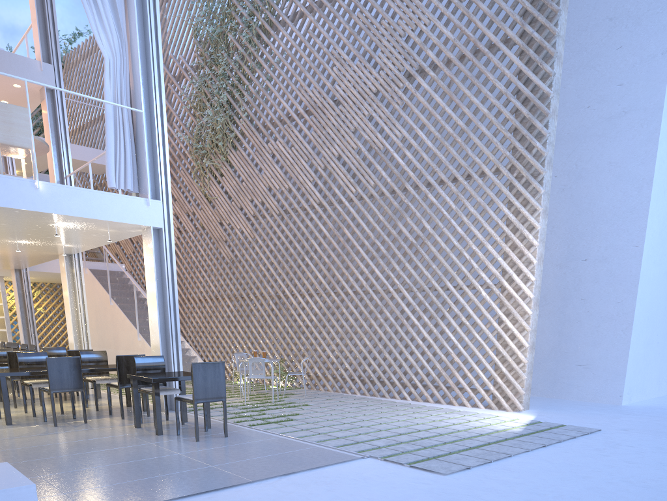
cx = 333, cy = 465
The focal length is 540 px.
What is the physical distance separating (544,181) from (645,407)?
1905 millimetres

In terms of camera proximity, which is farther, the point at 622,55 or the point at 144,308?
the point at 144,308

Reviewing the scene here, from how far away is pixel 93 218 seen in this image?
3.28m

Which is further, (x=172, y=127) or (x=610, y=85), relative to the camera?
(x=172, y=127)

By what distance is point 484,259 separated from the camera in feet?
12.8

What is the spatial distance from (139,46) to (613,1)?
135 inches

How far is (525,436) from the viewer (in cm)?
305

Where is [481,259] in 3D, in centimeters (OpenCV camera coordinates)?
(108, -151, 392)

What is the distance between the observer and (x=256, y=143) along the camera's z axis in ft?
17.0

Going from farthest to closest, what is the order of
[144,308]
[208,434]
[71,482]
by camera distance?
[144,308] → [208,434] → [71,482]

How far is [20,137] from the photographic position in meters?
3.07

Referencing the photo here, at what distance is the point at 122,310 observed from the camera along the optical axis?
652 cm

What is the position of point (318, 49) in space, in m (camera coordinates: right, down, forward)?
(-0.13, -3.56, 4.59)

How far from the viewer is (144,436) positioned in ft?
9.82

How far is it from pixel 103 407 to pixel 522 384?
3140 mm

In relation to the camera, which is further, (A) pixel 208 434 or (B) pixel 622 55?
(B) pixel 622 55

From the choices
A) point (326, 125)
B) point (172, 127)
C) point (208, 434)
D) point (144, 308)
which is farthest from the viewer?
point (144, 308)

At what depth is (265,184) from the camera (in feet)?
17.1

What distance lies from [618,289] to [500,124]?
1565 millimetres

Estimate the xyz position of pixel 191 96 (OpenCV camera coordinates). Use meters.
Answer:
(-1.53, -3.98, 5.78)

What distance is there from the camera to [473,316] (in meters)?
4.03

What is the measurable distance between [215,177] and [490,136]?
3.22 meters

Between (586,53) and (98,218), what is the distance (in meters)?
3.87
